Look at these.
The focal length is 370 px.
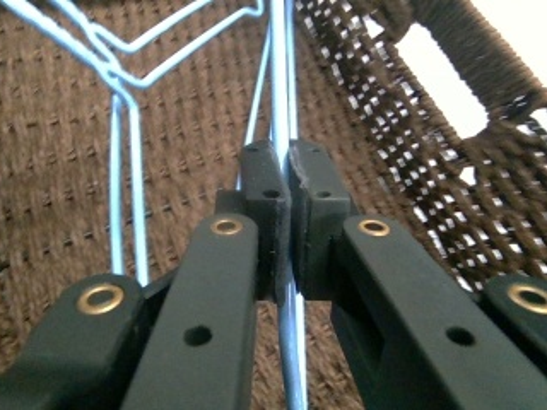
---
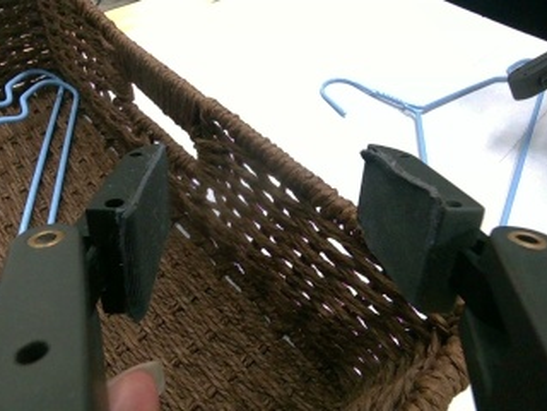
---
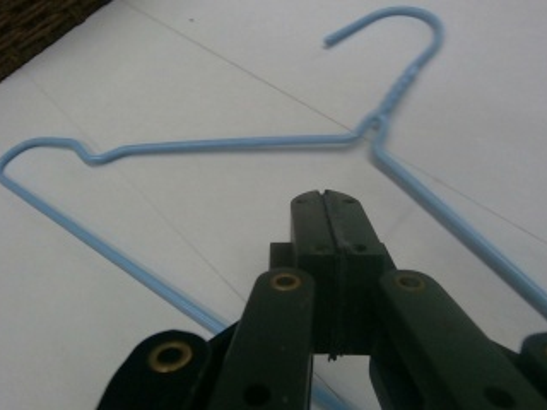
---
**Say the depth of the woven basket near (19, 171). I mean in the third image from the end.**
19.7 cm.

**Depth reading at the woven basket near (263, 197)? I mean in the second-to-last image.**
17.9 cm.

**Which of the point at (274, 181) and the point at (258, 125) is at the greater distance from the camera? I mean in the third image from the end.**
The point at (258, 125).

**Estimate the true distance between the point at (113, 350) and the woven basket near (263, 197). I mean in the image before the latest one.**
12.4 cm.

